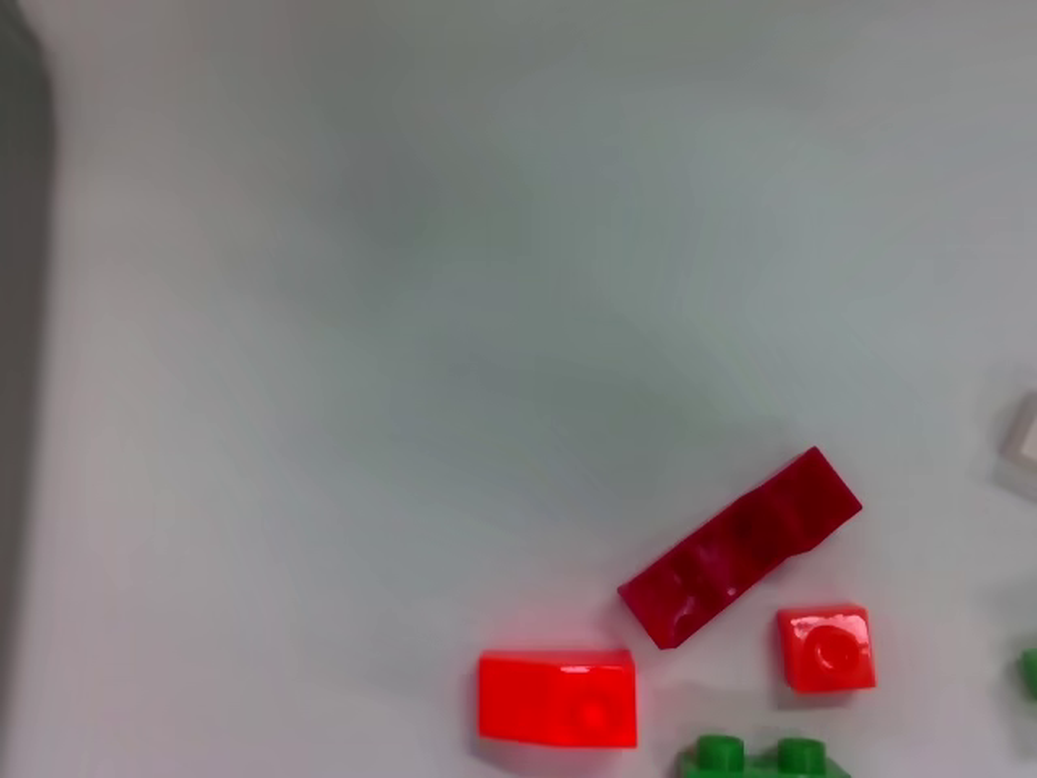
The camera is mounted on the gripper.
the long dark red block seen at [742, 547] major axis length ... 2.0 inches
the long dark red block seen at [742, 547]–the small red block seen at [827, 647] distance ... 1.0 inches
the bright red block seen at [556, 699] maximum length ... 1.3 inches
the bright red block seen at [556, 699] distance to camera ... 7.5 inches
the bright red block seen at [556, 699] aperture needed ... 0.7 inches
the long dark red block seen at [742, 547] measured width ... 0.6 inches
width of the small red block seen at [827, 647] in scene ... 0.7 inches
